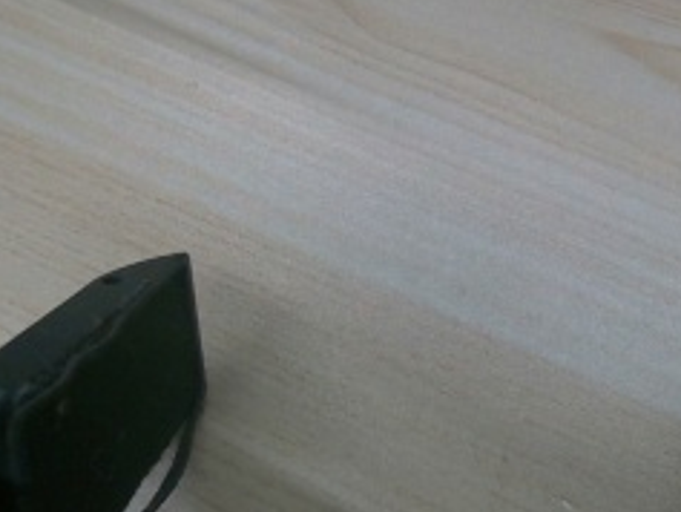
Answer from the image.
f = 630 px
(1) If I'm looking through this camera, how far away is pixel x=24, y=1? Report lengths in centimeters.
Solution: Approximately 14.8 cm
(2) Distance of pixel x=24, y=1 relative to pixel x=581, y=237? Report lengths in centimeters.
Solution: Approximately 13.0 cm
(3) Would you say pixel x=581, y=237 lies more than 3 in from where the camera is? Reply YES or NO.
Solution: YES
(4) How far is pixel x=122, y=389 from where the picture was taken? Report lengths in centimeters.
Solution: Approximately 7.1 cm
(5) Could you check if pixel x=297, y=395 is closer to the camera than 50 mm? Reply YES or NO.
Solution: NO
